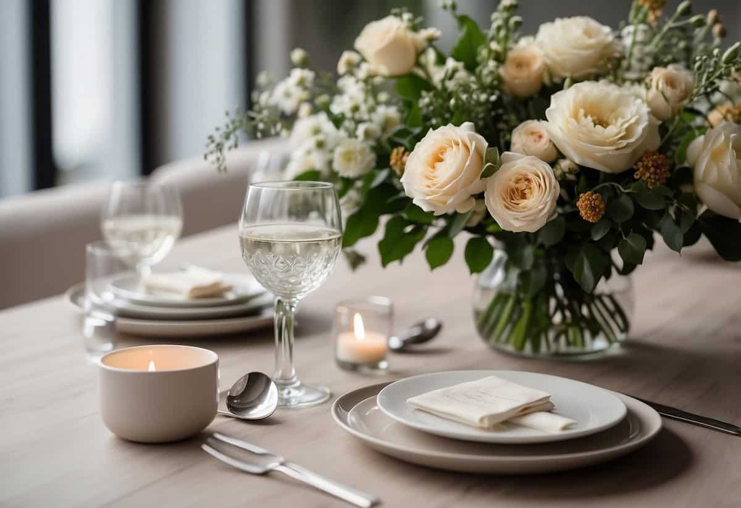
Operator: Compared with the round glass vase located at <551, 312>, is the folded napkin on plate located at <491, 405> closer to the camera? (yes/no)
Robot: Yes
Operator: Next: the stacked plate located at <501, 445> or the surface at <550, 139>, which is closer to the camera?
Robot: The stacked plate located at <501, 445>
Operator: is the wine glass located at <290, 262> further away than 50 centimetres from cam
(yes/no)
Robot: Yes
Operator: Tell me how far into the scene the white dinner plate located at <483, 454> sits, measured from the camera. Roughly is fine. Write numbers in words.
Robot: One hundred six centimetres
